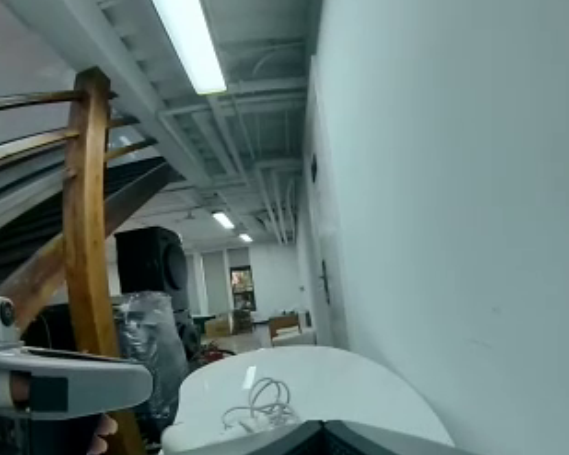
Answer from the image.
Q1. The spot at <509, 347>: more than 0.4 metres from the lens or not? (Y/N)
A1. N

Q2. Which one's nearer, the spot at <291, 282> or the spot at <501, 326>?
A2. the spot at <501, 326>

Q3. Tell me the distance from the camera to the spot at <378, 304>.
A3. 0.73 metres from the camera.

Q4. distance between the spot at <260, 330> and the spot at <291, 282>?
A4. Best guess: 0.95 metres.

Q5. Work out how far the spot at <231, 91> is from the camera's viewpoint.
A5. 1.78 metres or so.

